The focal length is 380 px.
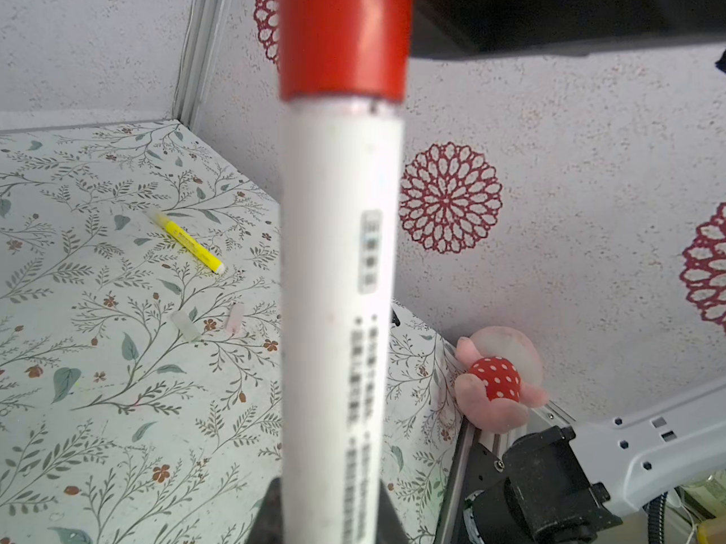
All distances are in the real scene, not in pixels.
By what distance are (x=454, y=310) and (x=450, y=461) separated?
0.27 meters

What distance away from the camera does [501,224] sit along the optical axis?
619 millimetres

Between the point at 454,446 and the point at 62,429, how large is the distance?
0.43m

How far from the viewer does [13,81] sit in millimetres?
488

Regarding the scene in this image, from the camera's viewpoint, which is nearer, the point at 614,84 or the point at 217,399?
the point at 217,399

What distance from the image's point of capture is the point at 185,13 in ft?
2.15

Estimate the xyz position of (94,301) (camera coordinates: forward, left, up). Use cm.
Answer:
(37.5, 28.3, -3.0)

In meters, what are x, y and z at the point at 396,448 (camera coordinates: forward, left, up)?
(0.447, -0.036, -0.195)

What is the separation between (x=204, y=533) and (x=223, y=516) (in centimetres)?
1.8

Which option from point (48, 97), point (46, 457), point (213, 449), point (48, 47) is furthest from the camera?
point (48, 97)

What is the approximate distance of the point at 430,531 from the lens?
15.62 inches

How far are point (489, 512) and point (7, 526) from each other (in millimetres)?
409

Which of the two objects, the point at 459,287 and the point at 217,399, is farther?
the point at 459,287

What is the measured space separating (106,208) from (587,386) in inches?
30.10

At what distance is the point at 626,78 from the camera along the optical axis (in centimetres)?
50.6

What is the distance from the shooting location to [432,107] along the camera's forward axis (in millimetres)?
601

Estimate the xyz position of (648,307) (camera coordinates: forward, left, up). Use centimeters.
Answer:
(58.1, -40.4, -4.8)

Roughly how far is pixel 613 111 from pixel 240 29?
1.963ft

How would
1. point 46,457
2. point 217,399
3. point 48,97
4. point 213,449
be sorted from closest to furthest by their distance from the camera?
point 46,457
point 213,449
point 217,399
point 48,97

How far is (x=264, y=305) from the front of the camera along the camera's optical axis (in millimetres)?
497

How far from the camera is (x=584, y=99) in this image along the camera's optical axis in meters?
0.53

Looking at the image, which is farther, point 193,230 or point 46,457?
point 193,230

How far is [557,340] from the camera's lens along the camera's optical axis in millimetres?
644
